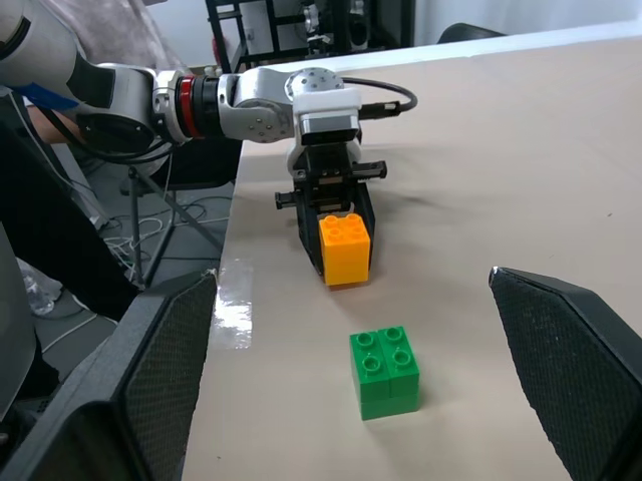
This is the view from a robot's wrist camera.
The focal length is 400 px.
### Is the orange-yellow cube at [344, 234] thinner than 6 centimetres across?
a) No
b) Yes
b

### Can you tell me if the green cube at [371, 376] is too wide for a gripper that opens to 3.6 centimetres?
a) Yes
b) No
b

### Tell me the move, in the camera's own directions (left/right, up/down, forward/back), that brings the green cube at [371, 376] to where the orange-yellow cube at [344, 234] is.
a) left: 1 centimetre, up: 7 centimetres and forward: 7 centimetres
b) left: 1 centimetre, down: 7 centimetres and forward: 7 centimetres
a

